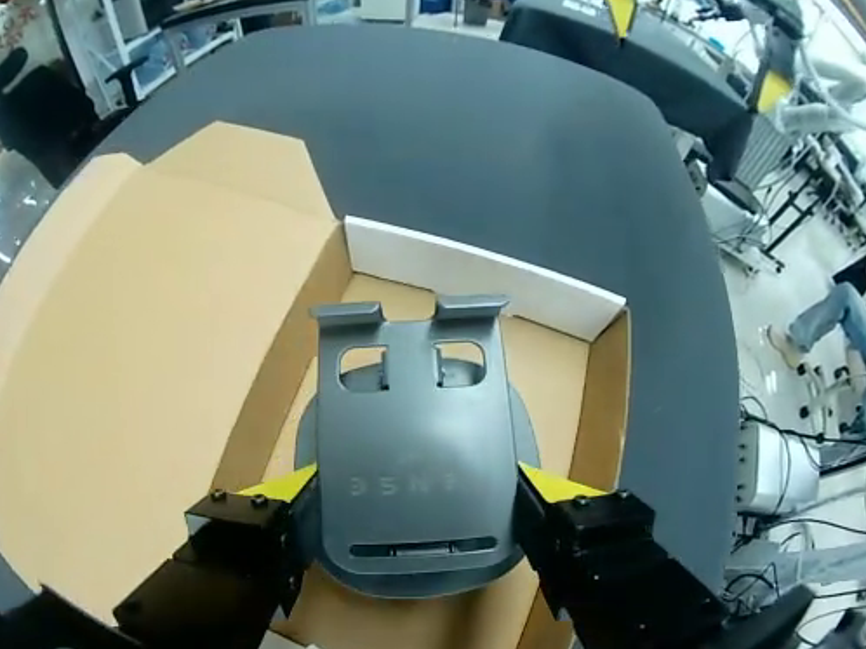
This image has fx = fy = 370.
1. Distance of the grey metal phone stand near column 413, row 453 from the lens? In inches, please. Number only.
4.2
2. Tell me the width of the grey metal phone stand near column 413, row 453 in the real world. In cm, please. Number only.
6.2
